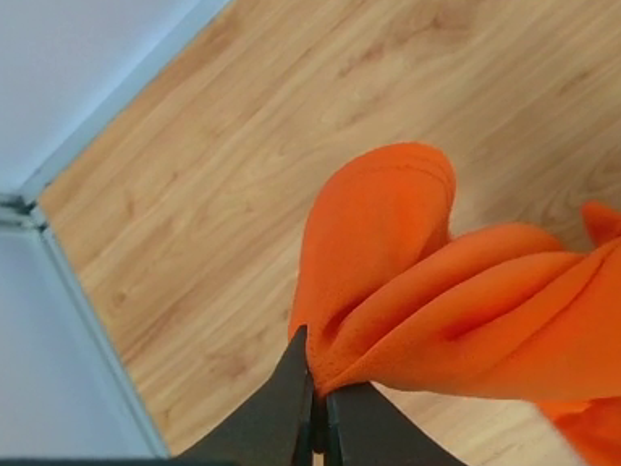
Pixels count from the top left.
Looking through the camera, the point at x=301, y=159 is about 21.6 inches away.
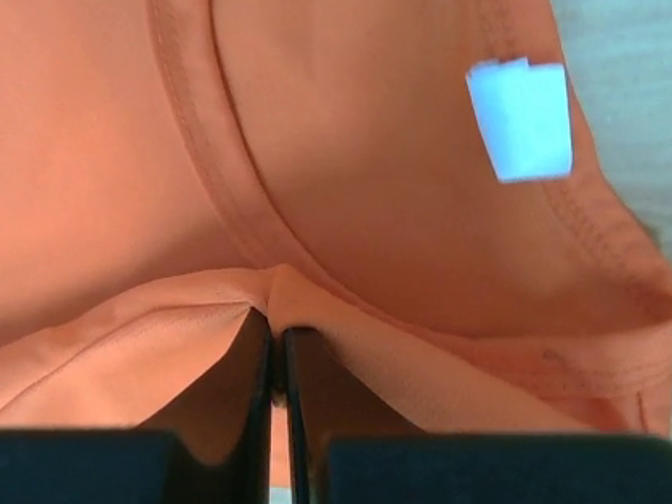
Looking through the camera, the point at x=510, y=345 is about 6.2 inches away.
